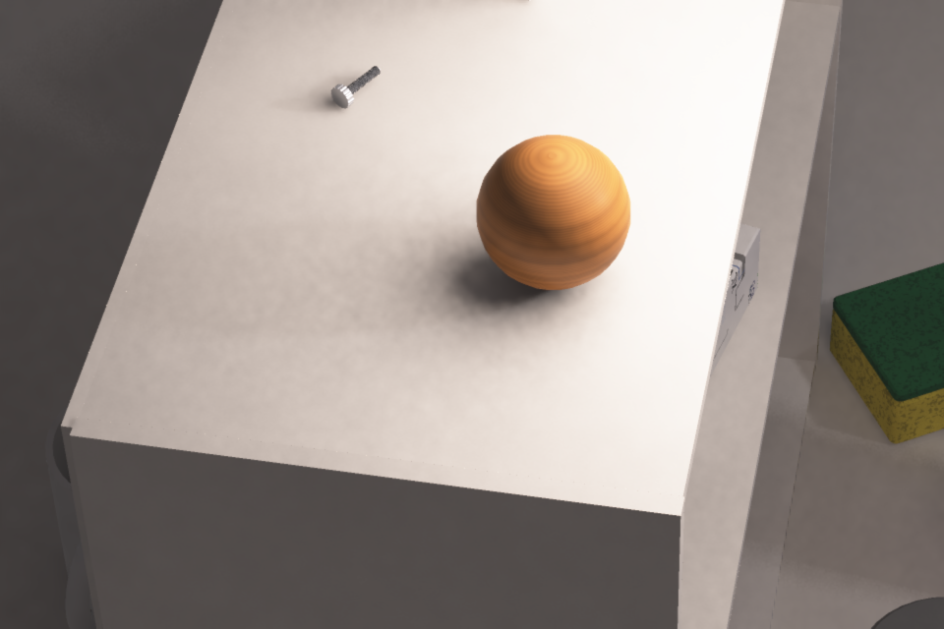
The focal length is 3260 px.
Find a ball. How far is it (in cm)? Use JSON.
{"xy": [553, 212], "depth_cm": 87.8}
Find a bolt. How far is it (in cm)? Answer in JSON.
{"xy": [346, 92], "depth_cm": 95.8}
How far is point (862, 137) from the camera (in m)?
1.565
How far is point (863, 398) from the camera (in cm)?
144.2
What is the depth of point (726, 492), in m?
1.129
